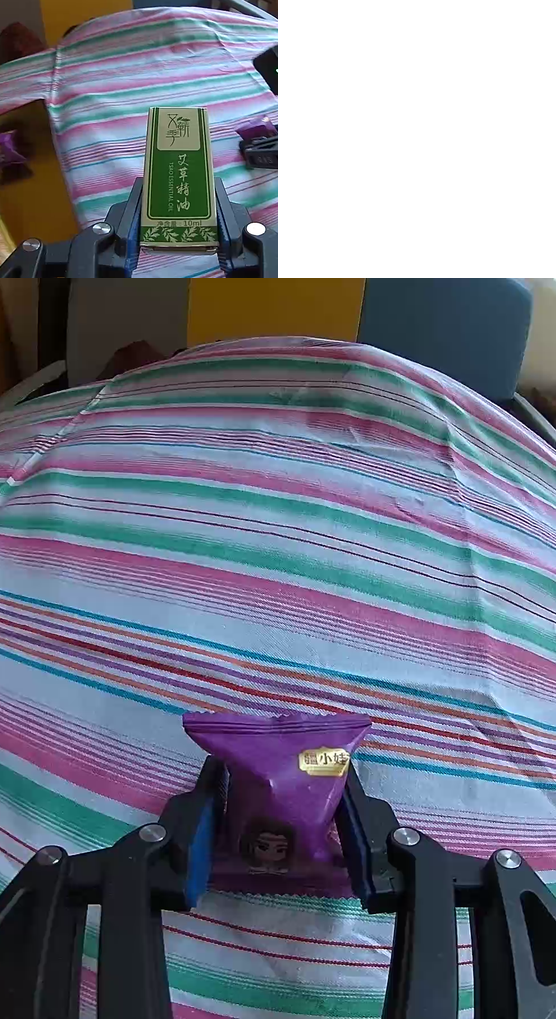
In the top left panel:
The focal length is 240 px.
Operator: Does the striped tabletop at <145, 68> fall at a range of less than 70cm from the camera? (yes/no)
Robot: yes
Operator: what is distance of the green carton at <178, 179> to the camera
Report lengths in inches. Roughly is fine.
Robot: About 4in from the camera.
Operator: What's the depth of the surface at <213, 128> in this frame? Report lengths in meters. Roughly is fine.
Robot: Its depth is about 0.31m.
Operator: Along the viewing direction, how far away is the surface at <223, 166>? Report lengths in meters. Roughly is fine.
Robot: The surface at <223, 166> sits about 0.26m away.
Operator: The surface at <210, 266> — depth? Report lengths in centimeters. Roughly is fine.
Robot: 18cm, roughly.
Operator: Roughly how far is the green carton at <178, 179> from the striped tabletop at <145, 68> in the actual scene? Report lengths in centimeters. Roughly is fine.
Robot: About 35cm, straight-line.
